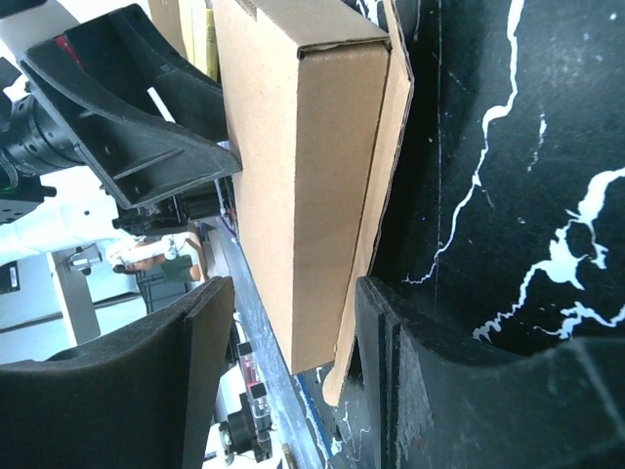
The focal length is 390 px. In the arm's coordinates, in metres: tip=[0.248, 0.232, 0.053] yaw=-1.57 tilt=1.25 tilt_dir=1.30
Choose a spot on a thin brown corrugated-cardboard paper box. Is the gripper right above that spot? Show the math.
Thin brown corrugated-cardboard paper box: at (307, 65)
Going straight down, the gripper lands at: (365, 264)
Error right in the picture ≈ -0.002 m
Error up in the picture ≈ 0.077 m
Picture right, in the arm's axes = (cos(yaw), sin(yaw)) = (cos(-1.57), sin(-1.57)) = (0.001, -1.000)
Picture up, in the arm's axes = (-sin(yaw), cos(yaw)) = (1.000, 0.001)
Move = error right × picture right + error up × picture up = -0.002 × (0.001, -1.000) + 0.077 × (1.000, 0.001) = (0.077, 0.002) m
Target = tip + move = (0.248, 0.232) + (0.077, 0.002) = (0.325, 0.234) m
Distance to move = √(0.077² + 0.002²) = 0.077 m
Lined up (within 0.02 m)? 0.077 ≥ 0.02, so no
